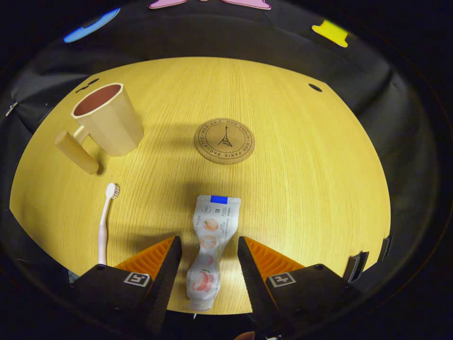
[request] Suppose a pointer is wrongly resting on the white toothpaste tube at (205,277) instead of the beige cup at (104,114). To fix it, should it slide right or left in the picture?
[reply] left
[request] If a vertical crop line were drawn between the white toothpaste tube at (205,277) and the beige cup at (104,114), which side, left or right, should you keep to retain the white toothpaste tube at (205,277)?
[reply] right
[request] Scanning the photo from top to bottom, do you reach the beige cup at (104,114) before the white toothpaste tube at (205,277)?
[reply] yes
